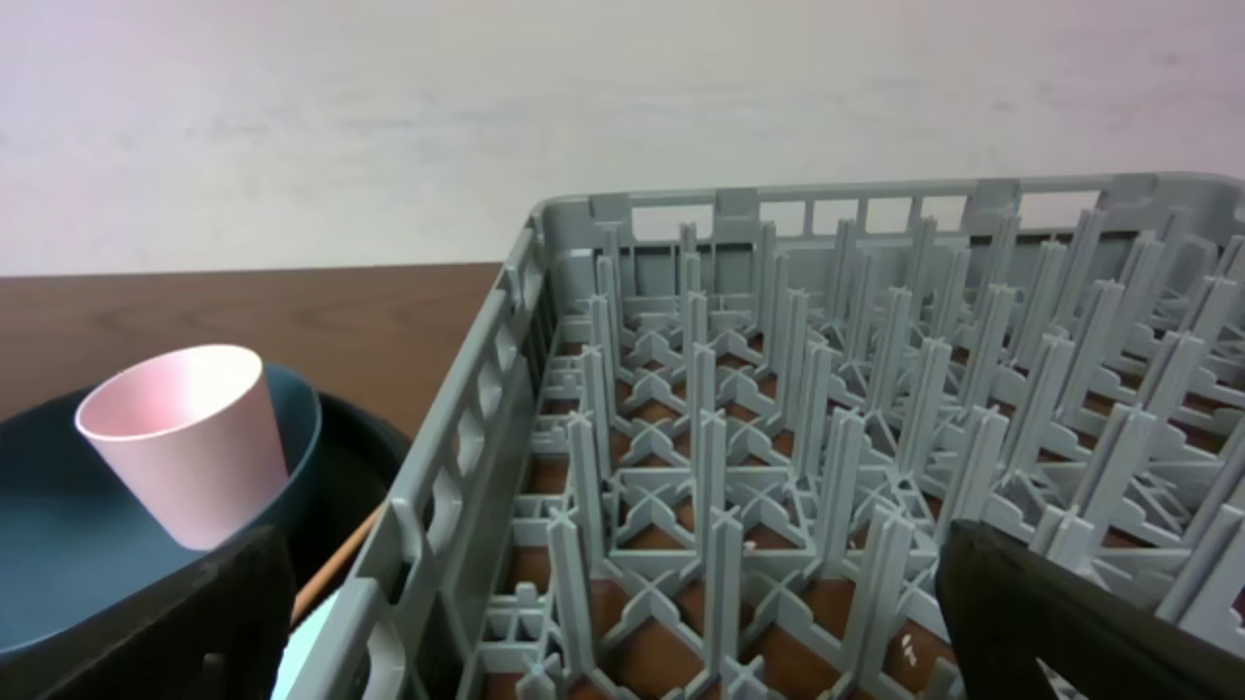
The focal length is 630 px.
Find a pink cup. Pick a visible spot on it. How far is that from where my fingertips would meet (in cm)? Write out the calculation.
Where the fingertips would meet: at (615, 578), depth ≈ 9.5 cm
Pink cup: at (183, 436), depth ≈ 27.2 cm
Ahead = object depth - fingertip depth = 27.2 - 9.5 = 17.7 cm
Right of the fingertips ≈ -18.8 cm
Down from the fingertips ≈ 0.4 cm
Distance = √(ahead² + right² + down²) = √(17.7² + (-18.8)² + 0.4²) = 25.8 cm
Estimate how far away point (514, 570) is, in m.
0.293
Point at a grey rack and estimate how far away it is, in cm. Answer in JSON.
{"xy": [771, 387], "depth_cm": 40.6}
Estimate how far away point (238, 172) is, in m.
0.605
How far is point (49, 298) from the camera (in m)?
0.617
